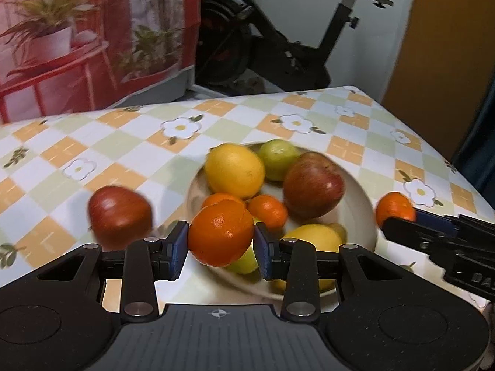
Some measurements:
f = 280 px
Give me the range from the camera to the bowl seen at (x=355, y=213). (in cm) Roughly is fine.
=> Approximately 27 cm.
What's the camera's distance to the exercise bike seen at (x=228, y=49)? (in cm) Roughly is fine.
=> Approximately 127 cm.
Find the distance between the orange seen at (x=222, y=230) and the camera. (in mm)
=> Approximately 136 mm.
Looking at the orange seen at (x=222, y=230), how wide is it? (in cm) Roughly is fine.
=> Approximately 4 cm.
